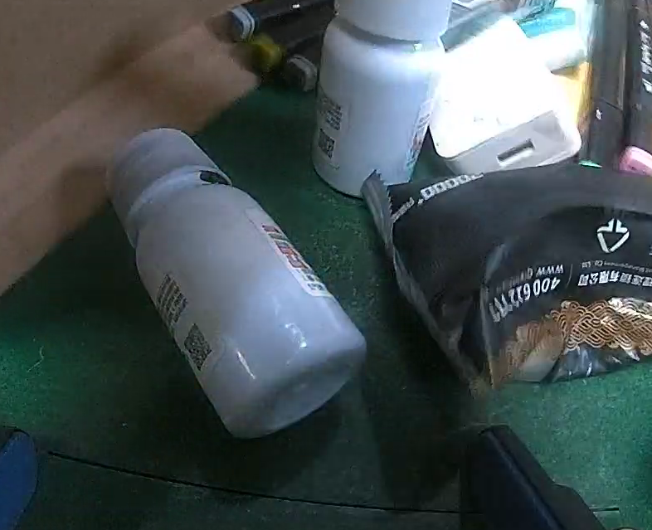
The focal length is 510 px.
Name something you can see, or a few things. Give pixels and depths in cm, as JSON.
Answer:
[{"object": "black snack packet", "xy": [571, 274], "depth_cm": 11.2}]

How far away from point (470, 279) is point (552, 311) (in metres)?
0.024

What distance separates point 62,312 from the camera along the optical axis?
13.0 centimetres

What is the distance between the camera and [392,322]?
14.0 cm

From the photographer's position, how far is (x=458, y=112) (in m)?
0.173

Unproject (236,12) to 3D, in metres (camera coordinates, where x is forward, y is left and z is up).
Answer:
(0.187, 0.033, 0.103)

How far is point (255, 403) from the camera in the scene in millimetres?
96

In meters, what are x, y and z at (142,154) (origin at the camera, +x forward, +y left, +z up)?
(0.128, 0.049, 0.030)

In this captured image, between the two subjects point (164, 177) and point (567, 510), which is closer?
point (567, 510)

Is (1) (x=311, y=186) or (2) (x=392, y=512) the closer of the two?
(2) (x=392, y=512)

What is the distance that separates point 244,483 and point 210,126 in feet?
0.419

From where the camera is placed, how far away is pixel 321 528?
105 millimetres

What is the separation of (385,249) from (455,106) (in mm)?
64

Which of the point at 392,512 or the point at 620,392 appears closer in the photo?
the point at 392,512

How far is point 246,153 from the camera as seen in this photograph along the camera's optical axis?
0.174 meters

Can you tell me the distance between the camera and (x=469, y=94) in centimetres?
17.3

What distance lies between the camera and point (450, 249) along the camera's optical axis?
0.380 ft
